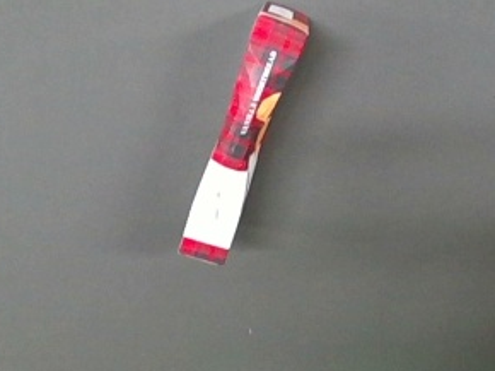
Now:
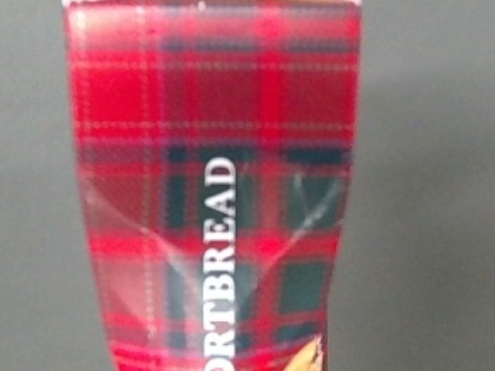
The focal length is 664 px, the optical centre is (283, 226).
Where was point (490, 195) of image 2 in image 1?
[462, 31]
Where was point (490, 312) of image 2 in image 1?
[447, 114]
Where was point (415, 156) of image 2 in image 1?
out of view
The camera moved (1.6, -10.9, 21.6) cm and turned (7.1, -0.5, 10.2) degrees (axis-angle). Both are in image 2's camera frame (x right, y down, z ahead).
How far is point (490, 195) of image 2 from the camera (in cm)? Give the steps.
In image 1: (462, 31)
Lens distortion: small
Without the rotation = (462, 31) rotated by (-7.1, 0.5, -10.2) degrees = (433, 89)
Parallax in y = 89 - 195 = -106 px
Pixels from centre = 89 - 226 = -137 px
Depth = (focal length · move down - pixels from centre · move ahead) / parallax = (664 · (-10.9) - (-137) · 21.6) / (-106) = (-7237.6 - (-2959.2)) / (-106) = -4278.4 / (-106) = 40.4 cm
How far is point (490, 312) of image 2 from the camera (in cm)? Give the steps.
In image 1: (447, 114)
Lens distortion: small
Without the rotation = (447, 114) rotated by (-7.1, 0.5, -10.2) degrees = (436, 169)
Parallax in y = 169 - 312 = -143 px
Pixels from centre = 169 - 226 = -57 px
Depth = (focal length · move down - pixels from centre · move ahead) / parallax = (664 · (-10.9) - (-57) · 21.6) / (-143) = (-7237.6 - (-1231.2)) / (-143) = -6006.4 / (-143) = 42.0 cm
